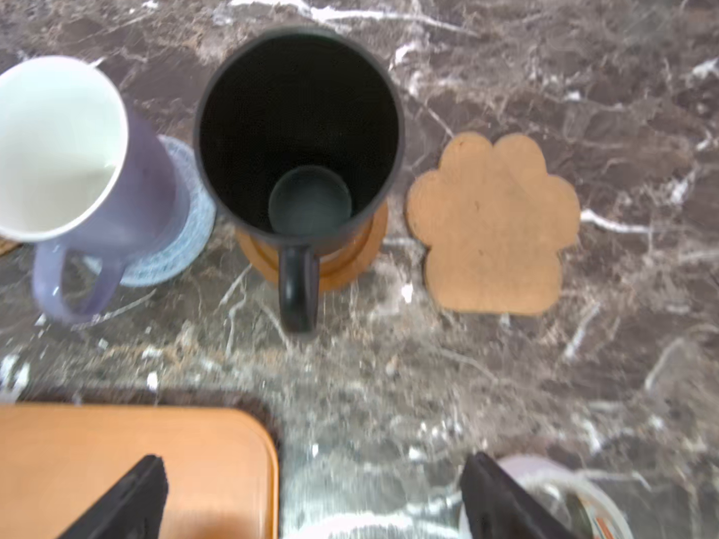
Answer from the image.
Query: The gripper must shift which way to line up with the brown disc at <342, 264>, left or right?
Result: right
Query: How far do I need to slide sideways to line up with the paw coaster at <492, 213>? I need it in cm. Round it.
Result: right: 13
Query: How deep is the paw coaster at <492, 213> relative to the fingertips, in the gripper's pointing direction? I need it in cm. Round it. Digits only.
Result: 17
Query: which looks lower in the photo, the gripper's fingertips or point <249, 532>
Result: point <249, 532>
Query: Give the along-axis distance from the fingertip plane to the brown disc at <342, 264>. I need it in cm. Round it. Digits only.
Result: 15
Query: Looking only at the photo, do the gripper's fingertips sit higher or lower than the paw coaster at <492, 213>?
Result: lower
